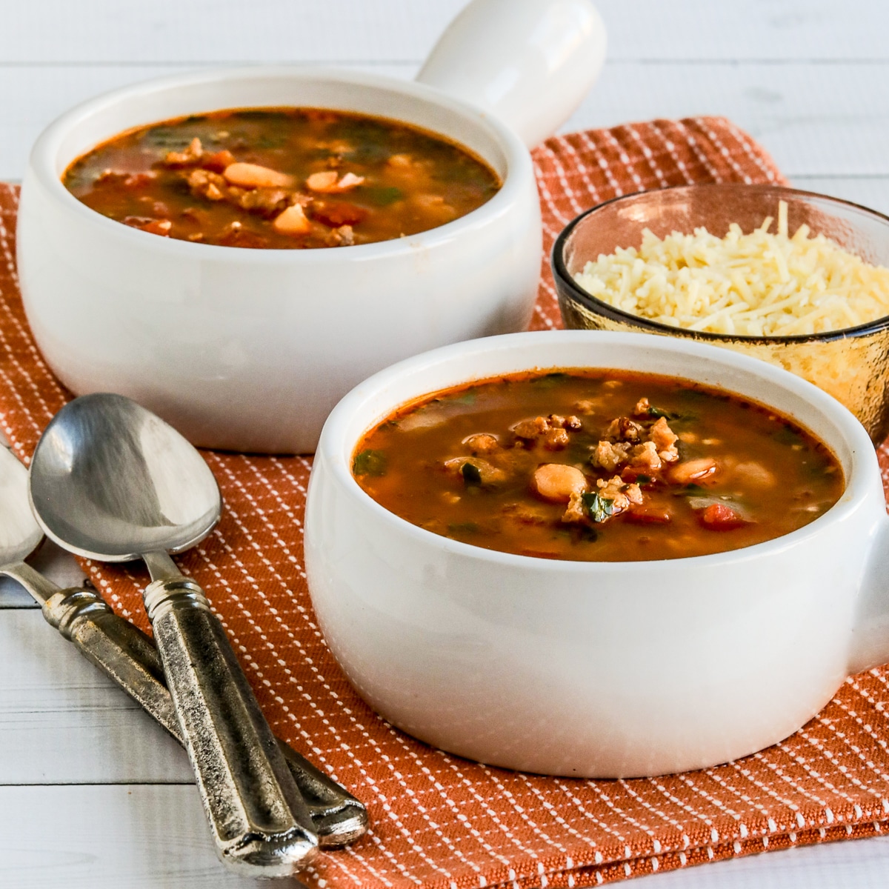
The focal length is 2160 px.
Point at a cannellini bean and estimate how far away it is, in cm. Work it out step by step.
Position in the image: (256, 176)
Endpoints: (223, 172), (294, 182)
Size in pixels = √((294 - 223)² + (182 - 172)²) = 72 px
Physical size ≈ 1.9 cm
Depth = focal length × physical size / size in pixels = 2160 × 1.9 / 72 = 57.0 cm
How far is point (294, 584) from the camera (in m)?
0.509
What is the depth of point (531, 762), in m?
0.443
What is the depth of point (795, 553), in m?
0.428
